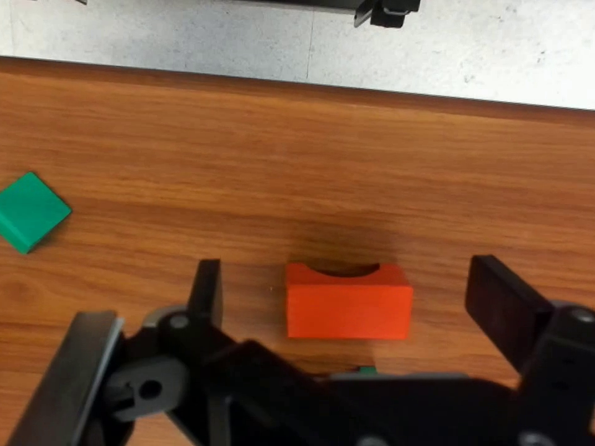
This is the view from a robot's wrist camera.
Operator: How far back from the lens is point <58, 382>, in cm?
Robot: The camera sees point <58, 382> at a depth of 8.7 cm.
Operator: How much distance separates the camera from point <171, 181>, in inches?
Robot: Looking through the camera, point <171, 181> is about 9.2 in away.
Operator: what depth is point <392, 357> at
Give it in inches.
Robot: In camera coordinates, point <392, 357> has a depth of 10.4 in.
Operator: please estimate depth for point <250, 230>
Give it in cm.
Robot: In camera coordinates, point <250, 230> has a depth of 24.2 cm.
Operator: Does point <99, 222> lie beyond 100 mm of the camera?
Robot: yes
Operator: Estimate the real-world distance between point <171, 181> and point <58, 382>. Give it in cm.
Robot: The actual distance between point <171, 181> and point <58, 382> is close to 15.6 cm.
